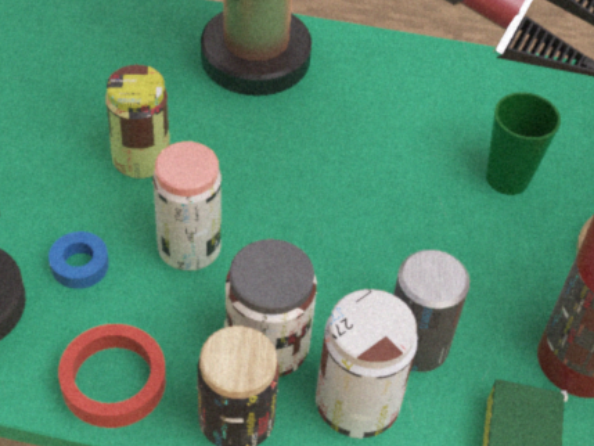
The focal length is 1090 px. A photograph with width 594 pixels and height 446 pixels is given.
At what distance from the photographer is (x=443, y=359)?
1.084m

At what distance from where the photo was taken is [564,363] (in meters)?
1.058

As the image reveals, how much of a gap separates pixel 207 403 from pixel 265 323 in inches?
3.51

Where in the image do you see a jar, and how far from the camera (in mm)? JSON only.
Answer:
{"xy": [137, 119], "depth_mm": 1143}

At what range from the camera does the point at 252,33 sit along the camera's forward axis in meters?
1.270

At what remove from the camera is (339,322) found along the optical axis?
3.126 feet

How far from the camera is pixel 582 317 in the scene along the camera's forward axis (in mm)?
1000

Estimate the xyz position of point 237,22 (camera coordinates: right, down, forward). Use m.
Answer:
(-0.069, -0.233, 1.265)

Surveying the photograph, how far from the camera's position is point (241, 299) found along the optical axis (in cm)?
98.5

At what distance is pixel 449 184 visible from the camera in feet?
4.081

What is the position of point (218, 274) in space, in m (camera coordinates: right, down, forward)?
(-0.083, 0.055, 1.148)

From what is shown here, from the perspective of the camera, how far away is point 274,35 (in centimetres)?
128.0
